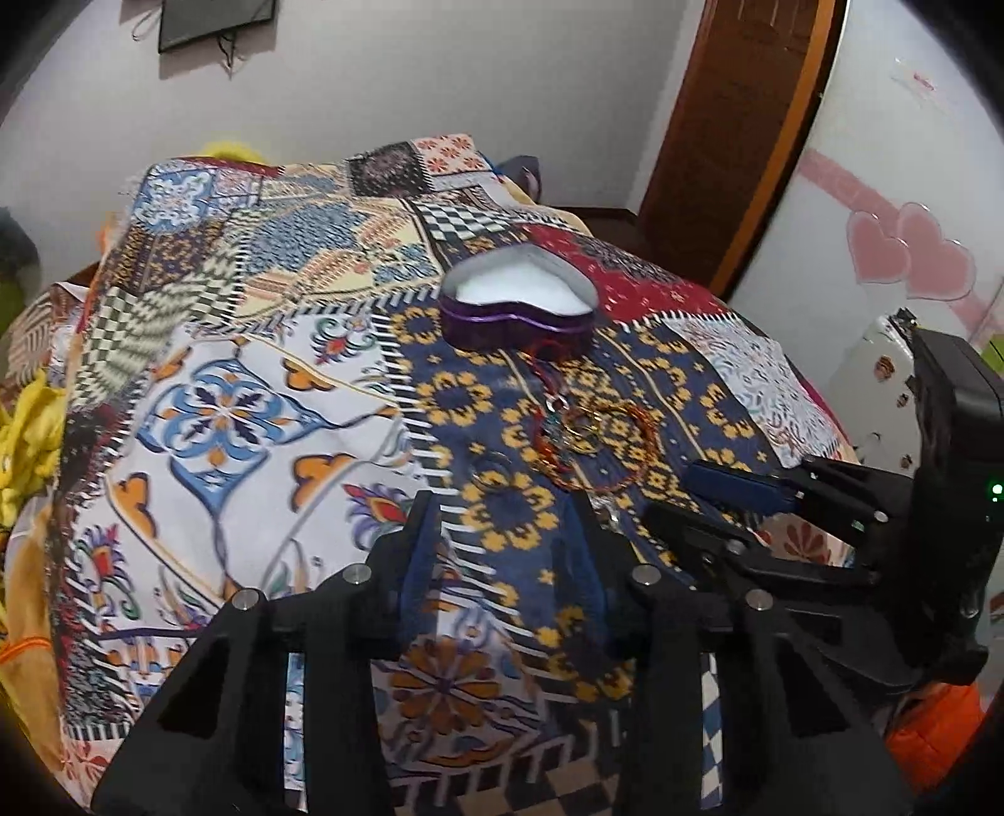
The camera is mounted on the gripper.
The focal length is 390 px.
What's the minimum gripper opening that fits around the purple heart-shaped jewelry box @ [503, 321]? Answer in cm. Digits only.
9.7

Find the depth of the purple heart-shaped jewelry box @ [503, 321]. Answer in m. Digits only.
0.224

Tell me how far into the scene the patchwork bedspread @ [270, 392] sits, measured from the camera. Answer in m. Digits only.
0.181

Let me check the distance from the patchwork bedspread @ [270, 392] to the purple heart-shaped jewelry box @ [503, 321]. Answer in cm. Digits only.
14.0

